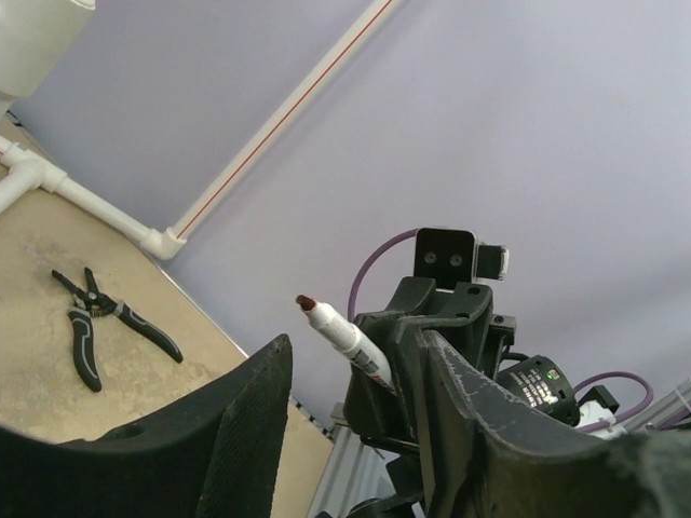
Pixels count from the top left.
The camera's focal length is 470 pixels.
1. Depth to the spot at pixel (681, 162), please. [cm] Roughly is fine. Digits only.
57
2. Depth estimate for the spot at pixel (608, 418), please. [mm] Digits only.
442
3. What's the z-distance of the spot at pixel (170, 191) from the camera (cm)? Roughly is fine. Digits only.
74
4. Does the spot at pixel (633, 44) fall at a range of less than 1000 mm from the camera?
yes
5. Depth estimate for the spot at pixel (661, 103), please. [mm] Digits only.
566
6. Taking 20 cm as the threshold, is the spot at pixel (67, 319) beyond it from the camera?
yes
